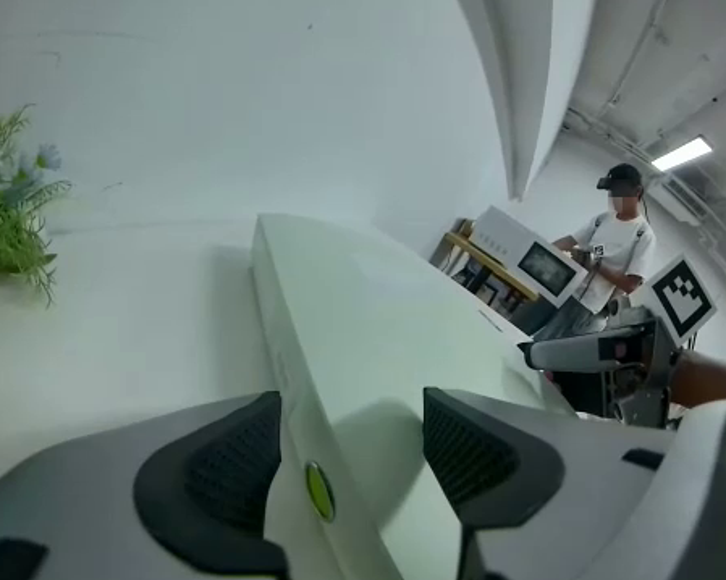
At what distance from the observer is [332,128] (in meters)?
0.338

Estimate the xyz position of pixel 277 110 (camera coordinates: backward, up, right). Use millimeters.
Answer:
(-254, 230, -109)

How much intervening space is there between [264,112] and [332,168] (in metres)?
0.171

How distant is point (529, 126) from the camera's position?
1.037 m

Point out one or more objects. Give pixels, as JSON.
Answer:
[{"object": "standing person", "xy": [621, 235]}]

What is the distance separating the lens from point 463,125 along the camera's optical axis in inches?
26.29

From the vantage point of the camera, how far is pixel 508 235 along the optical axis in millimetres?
1207

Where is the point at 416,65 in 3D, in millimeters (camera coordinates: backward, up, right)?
(-360, 437, 111)

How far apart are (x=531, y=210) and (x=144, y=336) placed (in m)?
5.270

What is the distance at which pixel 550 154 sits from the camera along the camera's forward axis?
3.440m

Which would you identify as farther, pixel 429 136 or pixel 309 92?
pixel 429 136

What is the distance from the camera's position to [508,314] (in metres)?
3.173

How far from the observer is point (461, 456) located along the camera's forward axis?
0.069 meters

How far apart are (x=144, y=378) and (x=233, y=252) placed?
0.579 ft

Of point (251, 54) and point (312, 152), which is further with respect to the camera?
point (312, 152)

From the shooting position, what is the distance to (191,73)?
154 mm

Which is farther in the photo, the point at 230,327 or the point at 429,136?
the point at 429,136

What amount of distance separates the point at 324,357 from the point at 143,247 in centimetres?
23.8
